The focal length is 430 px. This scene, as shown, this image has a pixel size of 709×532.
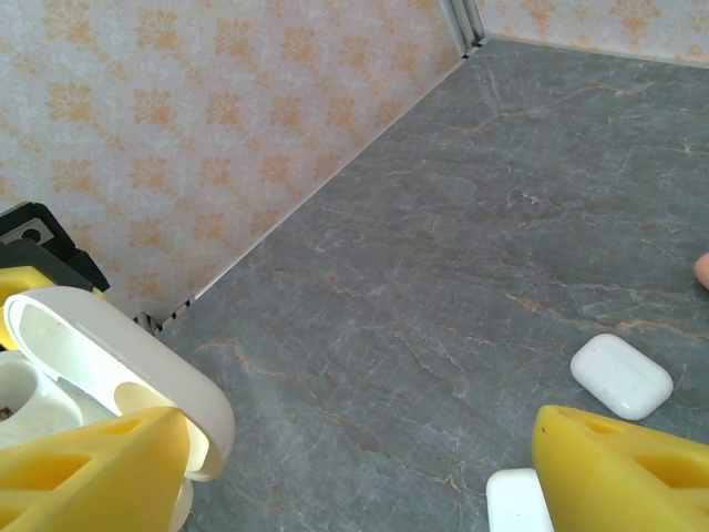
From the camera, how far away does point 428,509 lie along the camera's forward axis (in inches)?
12.91

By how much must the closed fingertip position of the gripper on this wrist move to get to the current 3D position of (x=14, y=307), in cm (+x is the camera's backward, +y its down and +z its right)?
(-0.3, -2.5, -7.7)

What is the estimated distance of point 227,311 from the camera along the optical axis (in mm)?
602

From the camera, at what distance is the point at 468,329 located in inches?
15.76

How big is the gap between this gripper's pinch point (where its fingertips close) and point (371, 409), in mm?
326

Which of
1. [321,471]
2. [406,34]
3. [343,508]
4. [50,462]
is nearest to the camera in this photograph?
[50,462]

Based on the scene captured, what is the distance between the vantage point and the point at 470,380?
1.218ft

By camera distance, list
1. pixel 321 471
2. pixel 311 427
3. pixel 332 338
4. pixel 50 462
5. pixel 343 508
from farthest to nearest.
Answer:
pixel 332 338 > pixel 311 427 > pixel 321 471 > pixel 343 508 > pixel 50 462

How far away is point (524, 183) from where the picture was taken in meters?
0.470

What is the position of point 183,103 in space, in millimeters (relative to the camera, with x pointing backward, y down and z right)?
(-600, -221, -245)

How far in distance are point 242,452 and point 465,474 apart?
0.238 metres

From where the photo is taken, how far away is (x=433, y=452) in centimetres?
35.1

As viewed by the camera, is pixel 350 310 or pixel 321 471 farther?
pixel 350 310

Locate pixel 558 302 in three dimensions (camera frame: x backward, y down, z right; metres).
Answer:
(-0.373, 0.034, 0.173)

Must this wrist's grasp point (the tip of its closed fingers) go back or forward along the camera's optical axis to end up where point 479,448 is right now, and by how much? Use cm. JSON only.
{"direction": "forward", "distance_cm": 24.2}

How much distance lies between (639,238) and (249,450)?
1.378 feet

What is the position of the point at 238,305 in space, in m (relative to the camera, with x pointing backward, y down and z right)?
(-0.599, 0.059, -0.166)

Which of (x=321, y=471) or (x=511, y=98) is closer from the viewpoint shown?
(x=321, y=471)

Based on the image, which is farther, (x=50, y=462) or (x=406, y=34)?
(x=406, y=34)

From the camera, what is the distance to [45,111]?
1.748 ft

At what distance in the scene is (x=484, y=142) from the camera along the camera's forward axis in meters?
0.541

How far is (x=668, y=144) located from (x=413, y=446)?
36.8cm

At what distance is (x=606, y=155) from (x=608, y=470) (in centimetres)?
45.0

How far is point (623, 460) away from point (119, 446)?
81 mm

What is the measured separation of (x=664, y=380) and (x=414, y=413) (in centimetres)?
18.8

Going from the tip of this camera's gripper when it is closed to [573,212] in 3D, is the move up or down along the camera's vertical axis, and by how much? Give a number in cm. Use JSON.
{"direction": "up", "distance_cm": 8.4}

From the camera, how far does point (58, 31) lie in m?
0.503
